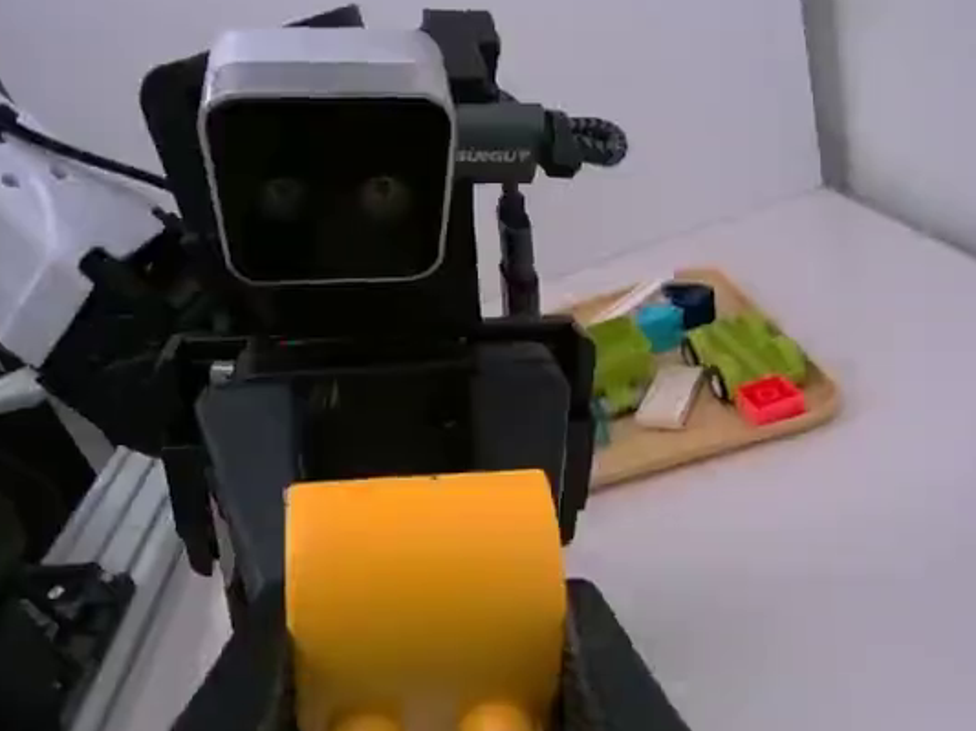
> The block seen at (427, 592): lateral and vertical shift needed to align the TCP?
left 1 mm and up 14 mm
